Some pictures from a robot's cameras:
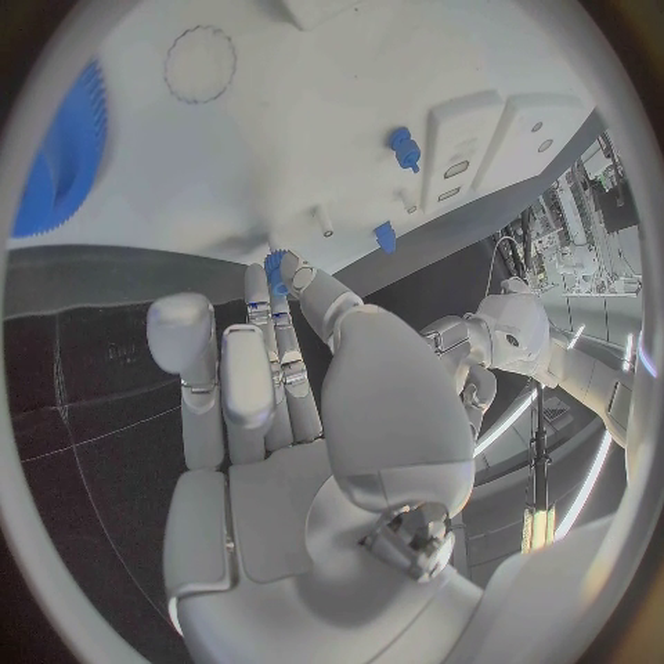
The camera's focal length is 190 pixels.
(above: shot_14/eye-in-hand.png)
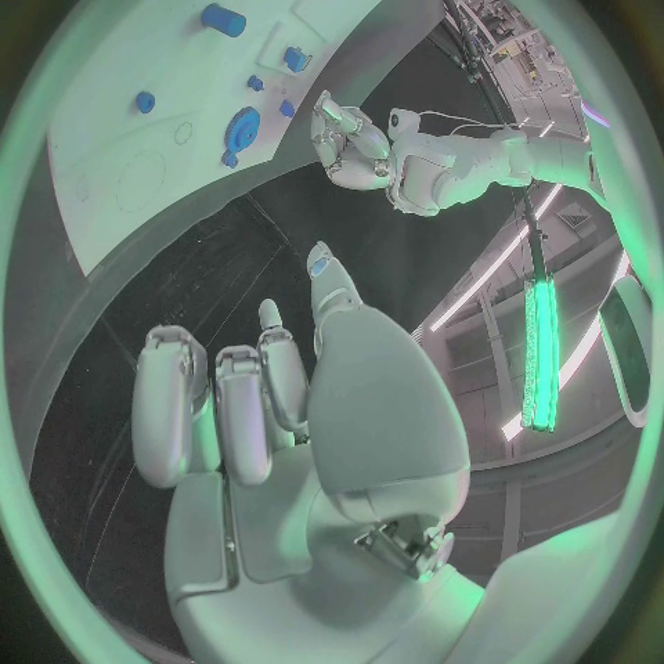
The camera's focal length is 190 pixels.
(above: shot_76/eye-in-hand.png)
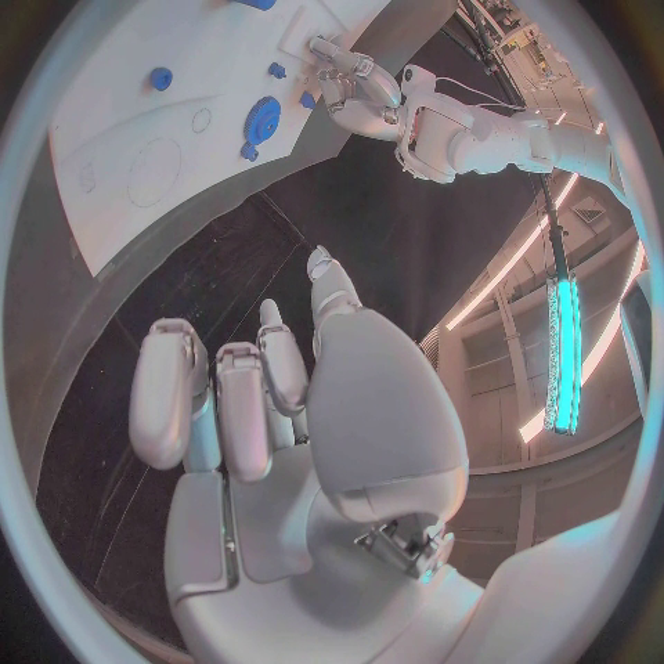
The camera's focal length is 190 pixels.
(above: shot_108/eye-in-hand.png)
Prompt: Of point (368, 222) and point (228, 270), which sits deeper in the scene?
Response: Point (368, 222), I'd say.

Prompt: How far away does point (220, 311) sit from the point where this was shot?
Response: That's 69.4 cm.

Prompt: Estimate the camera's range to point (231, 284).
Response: 73.3 cm from the camera.

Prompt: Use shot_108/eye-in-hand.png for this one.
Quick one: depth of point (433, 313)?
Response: It's roughly 125.5 cm from the lens.

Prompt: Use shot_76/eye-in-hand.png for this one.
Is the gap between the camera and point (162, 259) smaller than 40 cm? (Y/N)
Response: N

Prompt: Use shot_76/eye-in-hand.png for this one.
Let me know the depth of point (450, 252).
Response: 100.9 cm or so.

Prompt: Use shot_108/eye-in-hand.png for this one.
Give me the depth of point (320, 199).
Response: Maybe 90.8 cm.

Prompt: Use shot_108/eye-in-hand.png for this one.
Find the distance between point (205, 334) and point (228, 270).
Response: Somewhere around 24.1 cm.

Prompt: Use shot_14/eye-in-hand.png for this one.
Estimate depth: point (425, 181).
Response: Roughly 12.6 cm from the viewpoint.

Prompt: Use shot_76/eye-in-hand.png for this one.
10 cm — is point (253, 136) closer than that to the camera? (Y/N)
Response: N

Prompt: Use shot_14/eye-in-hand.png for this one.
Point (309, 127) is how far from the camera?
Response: About 6.6 cm from the camera.

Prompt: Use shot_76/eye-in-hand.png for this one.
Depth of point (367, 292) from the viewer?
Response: Depth: 124.1 cm.

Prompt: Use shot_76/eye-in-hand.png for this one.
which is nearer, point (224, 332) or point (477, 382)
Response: Should be point (224, 332).

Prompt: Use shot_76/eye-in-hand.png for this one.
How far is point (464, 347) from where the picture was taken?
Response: Depth: 234.2 cm.

